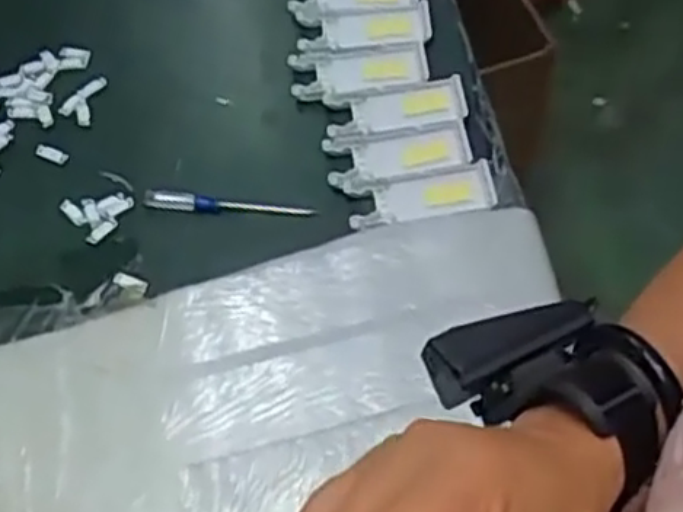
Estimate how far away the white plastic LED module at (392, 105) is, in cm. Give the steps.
Endpoints: (328, 131), (466, 99)
Physical size: about 10.8 cm
Size in pixels = sqrt((466 - 328)^2 + (131 - 99)^2) = 142 px
Focal length: about 930 px
Distance from the camera = focal length * physical size / size in pixels = 930 * 10.8 / 142 = 70.7 cm
